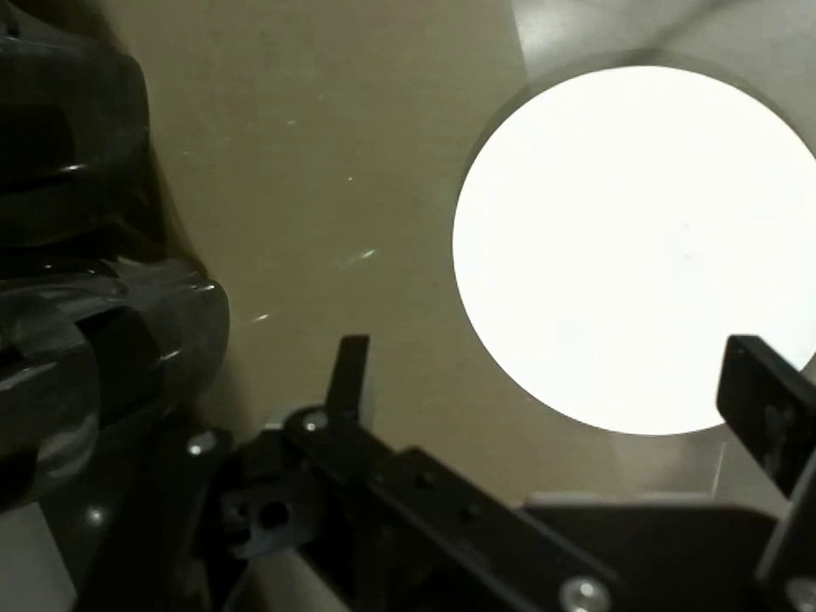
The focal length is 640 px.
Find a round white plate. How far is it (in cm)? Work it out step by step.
Pixel: (650, 232)
Edge pixels: (490, 353), (801, 140)
Apparent size = √((801 - 490)² + (353 - 140)²) = 377 px
True size ≈ 21.1 cm
Distance from the camera = focal length × true size / apparent size = 640 × 21.1 / 377 = 35.8 cm
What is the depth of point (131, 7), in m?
0.485
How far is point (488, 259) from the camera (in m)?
0.403
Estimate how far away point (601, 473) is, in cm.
41.1
